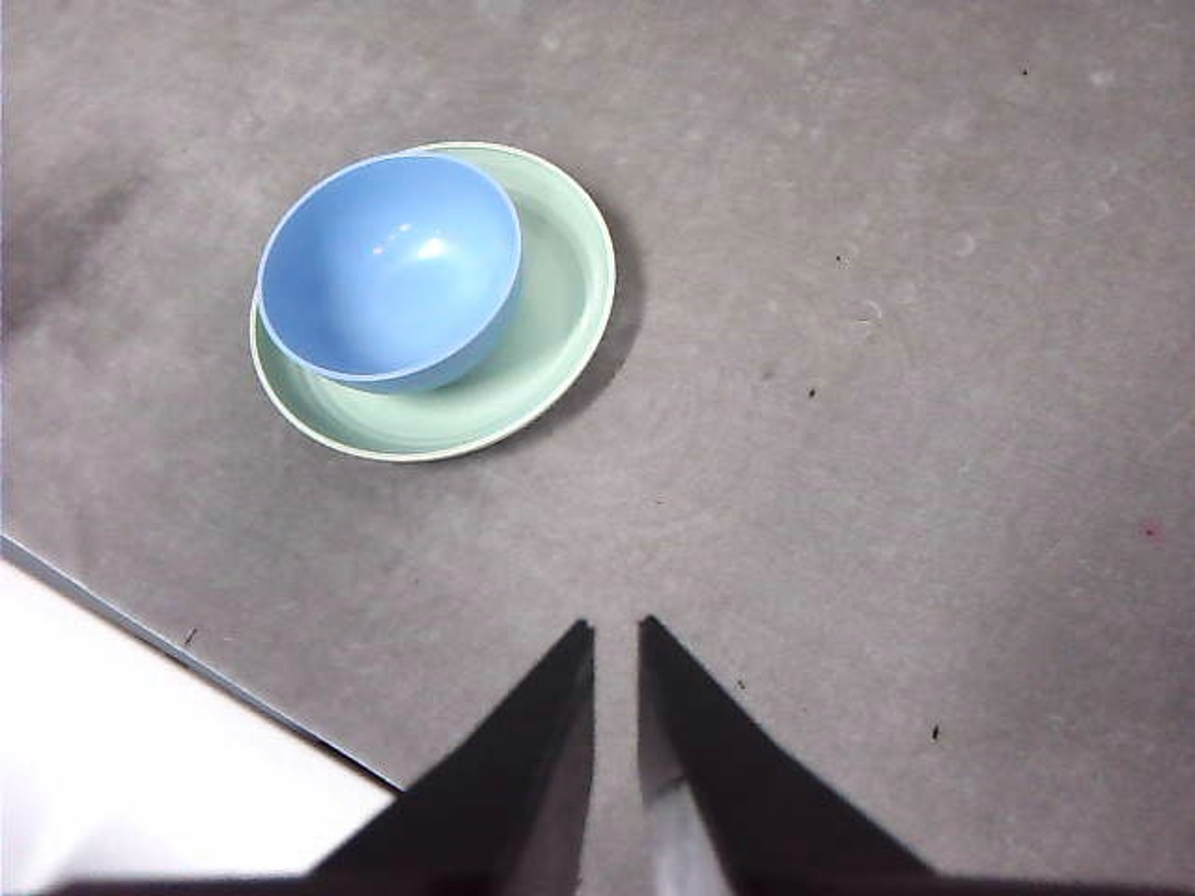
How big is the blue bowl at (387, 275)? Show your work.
Physical size ≈ 12.9 cm
Edge pixels: (258, 272), (516, 272)
Apparent size = 516 - 258 = 258 px
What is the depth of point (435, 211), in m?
0.463
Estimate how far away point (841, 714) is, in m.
0.361
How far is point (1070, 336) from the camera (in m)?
0.416
